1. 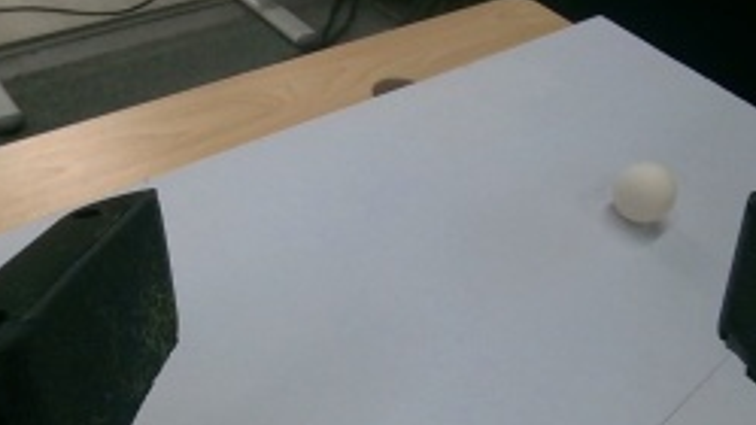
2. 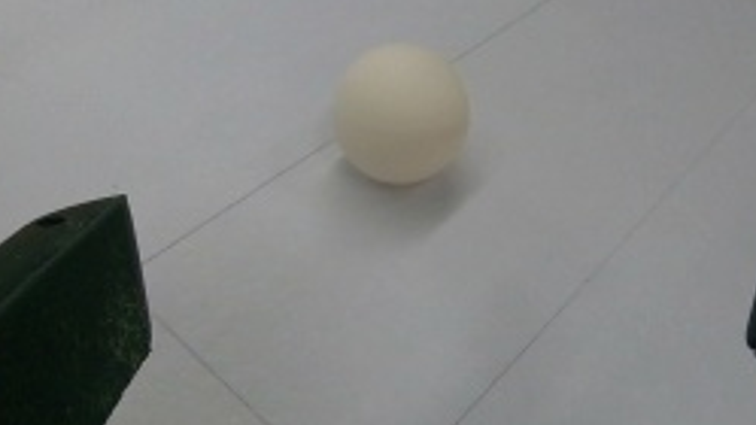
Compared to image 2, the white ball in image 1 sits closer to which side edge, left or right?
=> Right
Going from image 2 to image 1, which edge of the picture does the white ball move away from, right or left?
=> Left
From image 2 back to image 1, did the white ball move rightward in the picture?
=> Yes
